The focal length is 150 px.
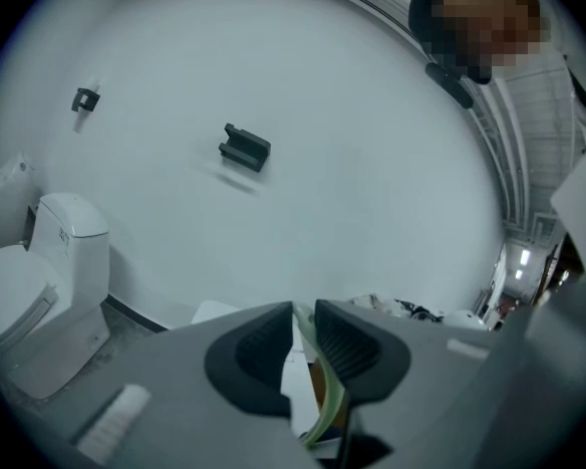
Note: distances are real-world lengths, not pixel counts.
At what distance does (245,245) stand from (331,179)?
464mm

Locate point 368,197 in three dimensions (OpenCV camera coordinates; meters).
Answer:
(0.359, -0.176, 0.653)

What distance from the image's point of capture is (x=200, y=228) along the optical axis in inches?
22.74

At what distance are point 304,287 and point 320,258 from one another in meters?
0.165

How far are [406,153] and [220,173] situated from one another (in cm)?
93.4

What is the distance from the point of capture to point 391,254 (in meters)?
0.747

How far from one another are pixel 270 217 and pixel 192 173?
0.373 m

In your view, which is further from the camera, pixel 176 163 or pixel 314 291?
pixel 314 291

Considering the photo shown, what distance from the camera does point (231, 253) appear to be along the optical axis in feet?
2.034

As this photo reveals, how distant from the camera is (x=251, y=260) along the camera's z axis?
0.640 m

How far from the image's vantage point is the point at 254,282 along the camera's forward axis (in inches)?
26.16

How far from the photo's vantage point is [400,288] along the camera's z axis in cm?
82.3

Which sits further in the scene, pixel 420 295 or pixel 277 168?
pixel 420 295

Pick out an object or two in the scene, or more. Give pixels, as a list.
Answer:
- thin green handle [323, 408]

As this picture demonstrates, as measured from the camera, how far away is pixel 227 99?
469 millimetres

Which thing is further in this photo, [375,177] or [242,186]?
[375,177]

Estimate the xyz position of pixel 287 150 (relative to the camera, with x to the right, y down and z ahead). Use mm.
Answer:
(-25, -341, 560)

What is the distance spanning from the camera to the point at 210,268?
24.42 inches
